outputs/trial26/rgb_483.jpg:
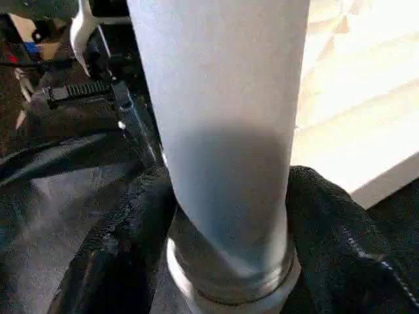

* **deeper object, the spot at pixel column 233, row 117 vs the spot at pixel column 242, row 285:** The spot at pixel column 242, row 285.
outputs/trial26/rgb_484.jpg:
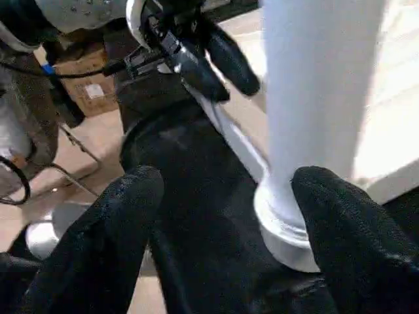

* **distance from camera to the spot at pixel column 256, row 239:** 20.8 centimetres.
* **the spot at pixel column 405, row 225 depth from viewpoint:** 19.2 centimetres.
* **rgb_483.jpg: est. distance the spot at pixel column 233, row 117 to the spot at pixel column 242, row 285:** 6.1 centimetres.
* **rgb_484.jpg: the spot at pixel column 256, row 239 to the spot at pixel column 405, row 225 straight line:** 11.1 centimetres.
